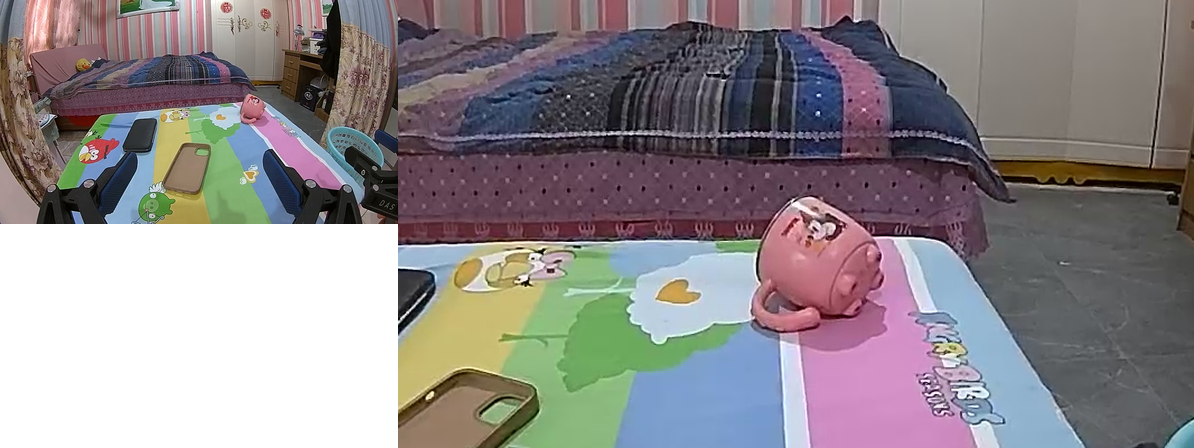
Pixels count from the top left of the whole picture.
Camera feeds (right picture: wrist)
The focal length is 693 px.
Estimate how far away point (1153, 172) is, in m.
2.70
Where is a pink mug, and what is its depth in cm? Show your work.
Location: (819, 269)
Edge pixels: (786, 334), (845, 214)
Size in the image = sqrt((845 - 786)^2 + (334 - 214)^2) = 134 px
Physical size: about 9.6 cm
Distance from the camera = focal length * physical size / size in the image = 693 * 9.6 / 134 = 49.6 cm
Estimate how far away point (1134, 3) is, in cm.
246.0
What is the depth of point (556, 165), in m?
1.22
